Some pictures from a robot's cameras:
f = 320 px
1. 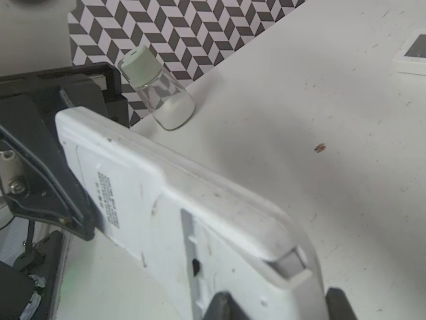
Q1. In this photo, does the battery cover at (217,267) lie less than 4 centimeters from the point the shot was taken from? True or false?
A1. False.

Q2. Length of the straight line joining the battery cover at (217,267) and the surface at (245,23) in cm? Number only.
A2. 61

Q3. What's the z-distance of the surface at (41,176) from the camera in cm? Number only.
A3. 18

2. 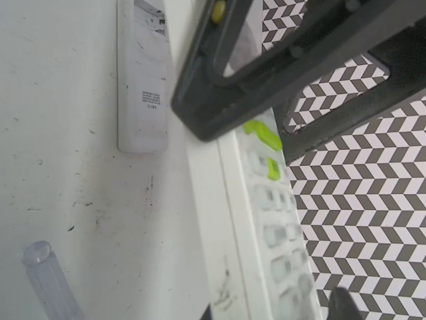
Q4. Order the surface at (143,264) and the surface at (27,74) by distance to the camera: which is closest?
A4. surface at (27,74)

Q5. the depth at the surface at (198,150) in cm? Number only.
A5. 8

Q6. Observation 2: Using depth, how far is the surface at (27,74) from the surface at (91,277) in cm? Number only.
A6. 15

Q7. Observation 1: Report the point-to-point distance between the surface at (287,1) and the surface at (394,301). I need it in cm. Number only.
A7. 58

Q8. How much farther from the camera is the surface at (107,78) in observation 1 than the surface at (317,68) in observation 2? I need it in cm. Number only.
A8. 15

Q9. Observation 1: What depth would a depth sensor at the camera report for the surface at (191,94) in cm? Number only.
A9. 56

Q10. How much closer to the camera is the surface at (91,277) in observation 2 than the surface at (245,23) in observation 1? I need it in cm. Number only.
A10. 34

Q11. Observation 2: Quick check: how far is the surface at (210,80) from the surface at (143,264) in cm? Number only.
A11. 28

